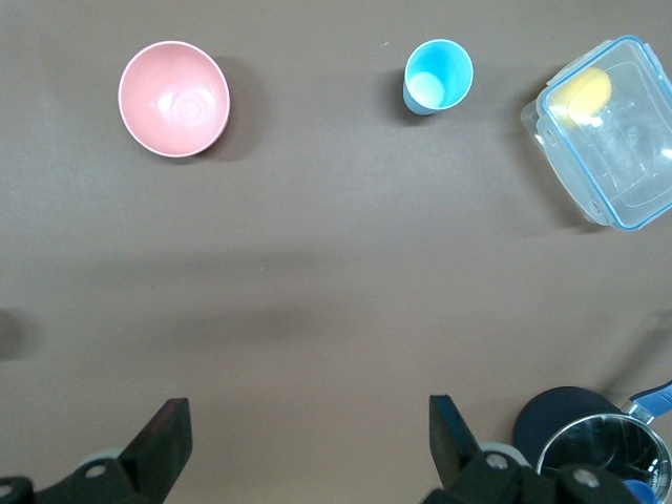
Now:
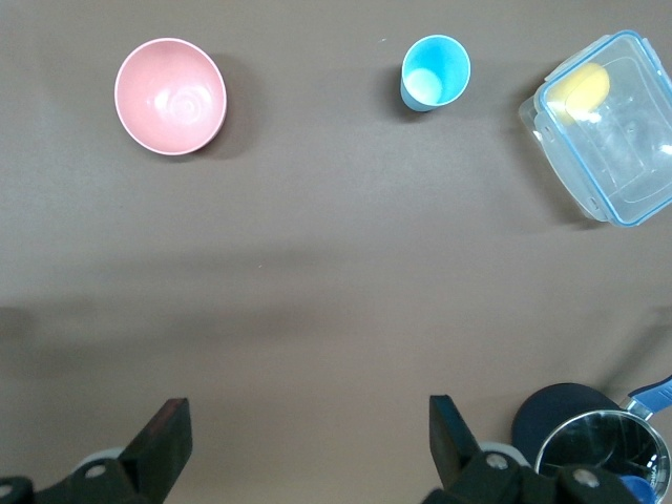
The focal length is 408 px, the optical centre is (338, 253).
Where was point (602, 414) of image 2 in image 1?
[603, 418]
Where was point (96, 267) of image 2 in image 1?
[98, 268]
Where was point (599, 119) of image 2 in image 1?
[600, 123]
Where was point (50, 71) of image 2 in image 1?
[54, 74]
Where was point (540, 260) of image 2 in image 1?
[541, 264]
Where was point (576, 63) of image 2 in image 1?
[578, 68]
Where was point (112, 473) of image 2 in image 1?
on the gripper
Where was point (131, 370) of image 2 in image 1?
[133, 371]
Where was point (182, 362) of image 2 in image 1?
[183, 364]
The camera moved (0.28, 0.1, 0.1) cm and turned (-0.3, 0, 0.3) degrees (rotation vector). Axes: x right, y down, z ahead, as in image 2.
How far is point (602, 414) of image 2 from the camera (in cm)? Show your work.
Match in image 1: (603, 418)
Lens distortion: small
Corrected for the turn = (603, 418) rotated by (0.3, 0, -0.3) degrees = (603, 414)
Shift in x = 603 - 602 = 1 px, too small to triangulate
Depth ≈ 50.3 cm
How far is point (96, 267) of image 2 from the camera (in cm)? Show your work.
Match in image 1: (98, 268)
Lens distortion: small
Corrected for the turn = (98, 268) rotated by (0.3, 0, -0.3) degrees = (98, 267)
Shift in x = 98 - 96 = 2 px, too small to triangulate
Depth ≈ 56.7 cm
